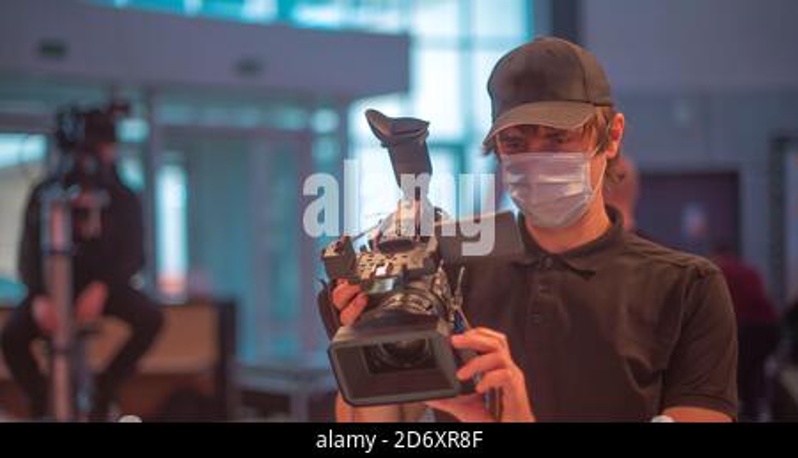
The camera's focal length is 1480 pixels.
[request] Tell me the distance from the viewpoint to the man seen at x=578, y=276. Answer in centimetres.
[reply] It's about 235.4 centimetres away.
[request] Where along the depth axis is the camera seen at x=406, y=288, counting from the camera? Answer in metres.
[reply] 2.050 metres, roughly.
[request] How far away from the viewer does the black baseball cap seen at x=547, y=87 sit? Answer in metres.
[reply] It's roughly 2.256 metres from the lens.
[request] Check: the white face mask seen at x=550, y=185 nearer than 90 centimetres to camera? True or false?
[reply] false
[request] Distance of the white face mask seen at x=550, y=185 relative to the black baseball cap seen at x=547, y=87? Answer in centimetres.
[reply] Looks like 14.9 centimetres.
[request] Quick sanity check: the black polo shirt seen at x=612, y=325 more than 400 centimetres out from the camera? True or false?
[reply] false
